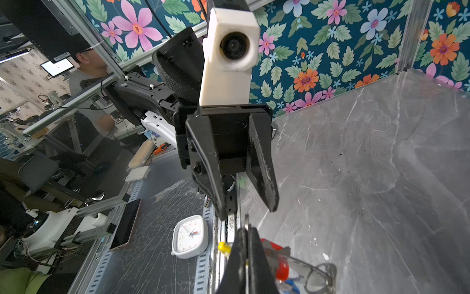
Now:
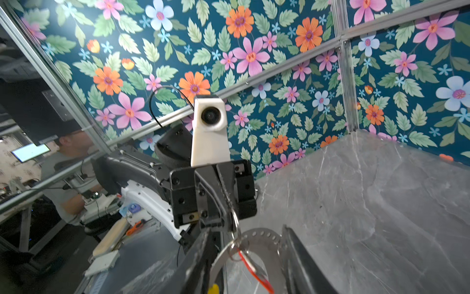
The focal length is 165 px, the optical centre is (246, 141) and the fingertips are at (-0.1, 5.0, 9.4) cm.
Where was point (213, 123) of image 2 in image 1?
[236, 58]
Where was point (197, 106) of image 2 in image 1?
[216, 28]
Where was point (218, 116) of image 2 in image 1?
[245, 47]
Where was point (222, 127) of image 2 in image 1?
[249, 66]
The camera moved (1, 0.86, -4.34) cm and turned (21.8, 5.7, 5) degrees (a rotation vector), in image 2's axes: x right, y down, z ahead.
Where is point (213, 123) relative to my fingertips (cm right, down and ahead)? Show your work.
Match in image 1: (236, 58)
Lens distortion: small
Corrected for the turn = (236, 58) rotated by (-21.8, -5.7, -5) degrees = (217, 128)
Parallax in y = 128 - 123 = 5 px, too small to triangulate
Estimated depth ≈ 18.8 cm
Right of the camera = (x - centre x) · depth / focal length = (213 - 246) · 18.8 / 165 = -3.8 cm
Down from the camera = (y - centre y) · depth / focal length = (123 - 141) · 18.8 / 165 = -2.1 cm
From the fingertips = (right, down, depth) - fingertips = (-3.8, -2.1, 18.8) - (-0.1, 5.0, 9.4) = (-3.7, -7.1, 9.4) cm
Would closing now pinch that exact spot? no
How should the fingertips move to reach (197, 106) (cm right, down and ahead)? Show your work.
Match in image 1: (216, 28)
Lens distortion: small
Corrected for the turn = (216, 28) rotated by (-21.8, -5.7, -5) degrees = (199, 106)
Parallax in x = 199 - 197 = 2 px, too small to triangulate
Estimated depth ≈ 17.4 cm
Right of the camera ≈ -5.1 cm
Down from the camera ≈ -3.5 cm
From the fingertips = (right, down, depth) - fingertips = (-5.1, -3.5, 17.4) - (-0.1, 5.0, 9.4) = (-5.0, -8.5, 8.0) cm
Would closing now pinch that exact spot? no
